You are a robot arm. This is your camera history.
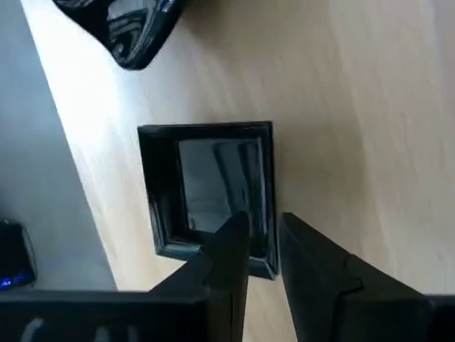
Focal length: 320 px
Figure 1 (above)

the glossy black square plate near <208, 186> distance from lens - 14 cm
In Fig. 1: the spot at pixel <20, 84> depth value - 177 cm
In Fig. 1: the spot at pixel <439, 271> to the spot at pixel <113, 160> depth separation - 6 cm
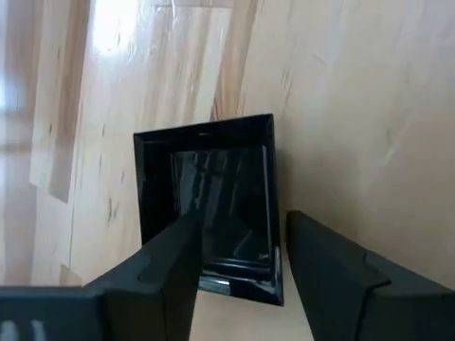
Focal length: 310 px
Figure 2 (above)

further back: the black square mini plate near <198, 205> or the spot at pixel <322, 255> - the black square mini plate near <198, 205>
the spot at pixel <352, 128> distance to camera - 10 cm
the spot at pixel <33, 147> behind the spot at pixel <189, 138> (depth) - 8 cm
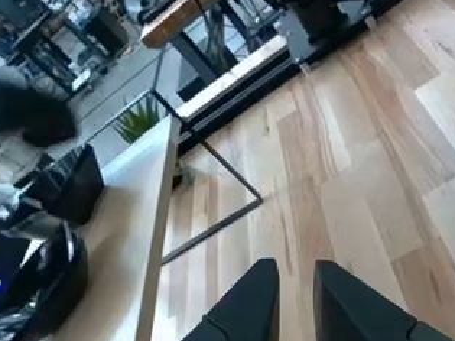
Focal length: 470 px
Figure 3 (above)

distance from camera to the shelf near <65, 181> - 43 cm
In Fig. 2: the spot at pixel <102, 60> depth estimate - 15 cm
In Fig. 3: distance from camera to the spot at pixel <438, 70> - 50 cm
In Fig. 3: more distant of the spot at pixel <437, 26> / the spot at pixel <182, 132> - the spot at pixel <182, 132>
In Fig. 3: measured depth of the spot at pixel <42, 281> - 35 cm
